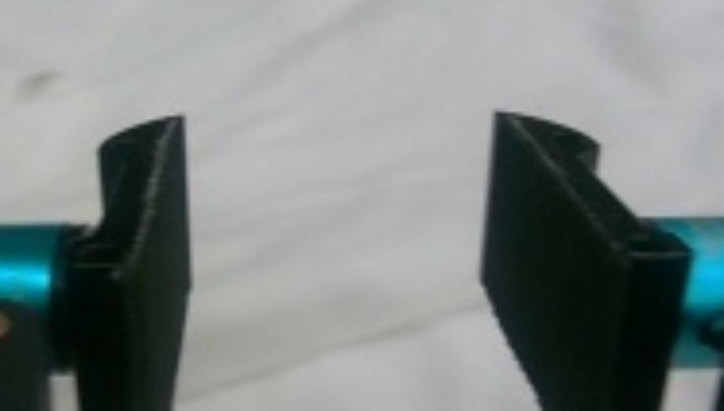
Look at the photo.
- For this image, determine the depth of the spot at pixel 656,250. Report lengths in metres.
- about 0.078 metres
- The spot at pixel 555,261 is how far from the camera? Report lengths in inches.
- about 3.5 inches
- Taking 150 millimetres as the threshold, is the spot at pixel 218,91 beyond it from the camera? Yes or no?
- yes
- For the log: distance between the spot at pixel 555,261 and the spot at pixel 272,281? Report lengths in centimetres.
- about 12.8 centimetres
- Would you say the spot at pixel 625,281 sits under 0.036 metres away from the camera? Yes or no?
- no
